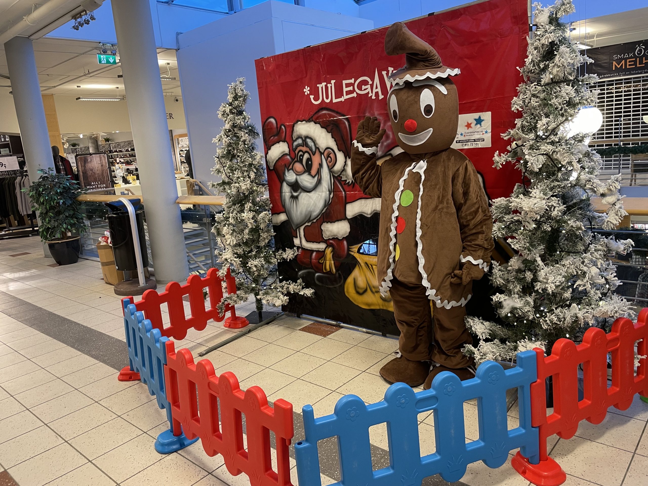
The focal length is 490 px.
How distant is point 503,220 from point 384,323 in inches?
56.8

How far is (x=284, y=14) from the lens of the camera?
7125 millimetres

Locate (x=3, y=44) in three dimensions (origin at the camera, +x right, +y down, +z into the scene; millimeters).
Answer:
(-4850, -3008, 7406)

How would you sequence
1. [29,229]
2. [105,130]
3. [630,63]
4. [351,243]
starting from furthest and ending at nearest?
[105,130]
[29,229]
[630,63]
[351,243]

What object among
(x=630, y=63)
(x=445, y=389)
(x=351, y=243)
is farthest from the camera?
(x=630, y=63)

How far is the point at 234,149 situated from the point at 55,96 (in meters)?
12.7

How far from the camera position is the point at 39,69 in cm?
996

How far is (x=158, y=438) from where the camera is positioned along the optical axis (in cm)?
258

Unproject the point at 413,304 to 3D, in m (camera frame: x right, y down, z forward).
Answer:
(0.54, 0.37, 2.93)

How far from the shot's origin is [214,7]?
9289 mm

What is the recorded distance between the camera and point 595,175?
2.42 metres

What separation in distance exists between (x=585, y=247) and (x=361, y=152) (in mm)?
1393

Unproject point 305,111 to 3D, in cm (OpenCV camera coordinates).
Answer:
(-14, -104, 386)

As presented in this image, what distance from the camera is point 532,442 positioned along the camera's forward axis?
2.09 meters

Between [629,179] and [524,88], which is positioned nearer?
[524,88]

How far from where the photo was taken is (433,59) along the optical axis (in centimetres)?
262

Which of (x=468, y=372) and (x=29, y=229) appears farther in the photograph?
(x=29, y=229)

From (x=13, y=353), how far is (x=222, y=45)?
558cm

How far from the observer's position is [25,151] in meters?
7.64

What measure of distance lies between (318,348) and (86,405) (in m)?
1.59

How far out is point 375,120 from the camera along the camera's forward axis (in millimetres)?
3141

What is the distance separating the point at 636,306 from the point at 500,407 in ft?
5.19

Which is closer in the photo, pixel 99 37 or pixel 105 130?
pixel 99 37
